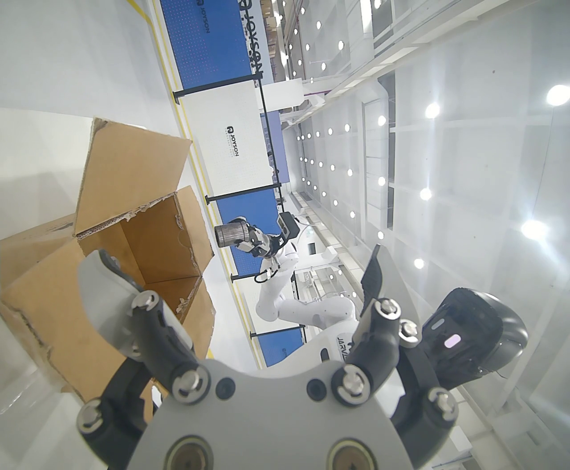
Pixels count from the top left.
The z-distance from the camera to the spot at x=337, y=237 is 28 ft.
The z-distance from the camera to the spot at x=67, y=86 is 3 ft.
The z-distance from the camera to the spot at x=451, y=43 is 12 ft.
